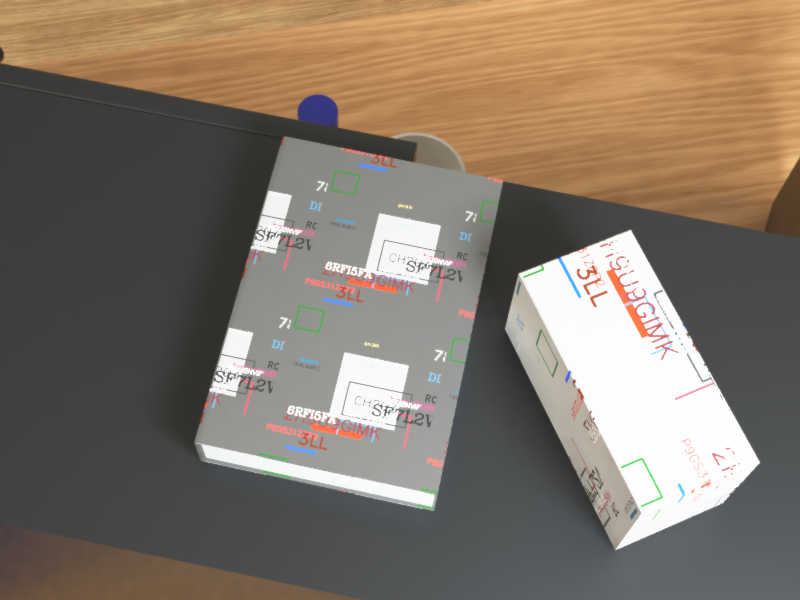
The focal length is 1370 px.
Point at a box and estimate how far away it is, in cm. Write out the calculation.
Pixel: (626, 389)
Endpoints: (562, 256), (692, 515)
Apparent size = √((692 - 562)² + (515 - 256)²) = 290 px
Real size ≈ 14.7 cm
Depth = focal length · real size / apparent size = 1370 · 14.7 / 290 = 69.4 cm
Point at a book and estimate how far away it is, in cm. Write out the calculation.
Pixel: (352, 324)
Endpoints: (312, 484), (381, 156)
Apparent size = √((381 - 312)² + (484 - 156)²) = 335 px
Real size ≈ 18.3 cm
Depth = focal length · real size / apparent size = 1370 · 18.3 / 335 = 74.8 cm
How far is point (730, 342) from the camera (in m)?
0.748
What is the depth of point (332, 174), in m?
0.748
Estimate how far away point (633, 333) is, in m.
0.668
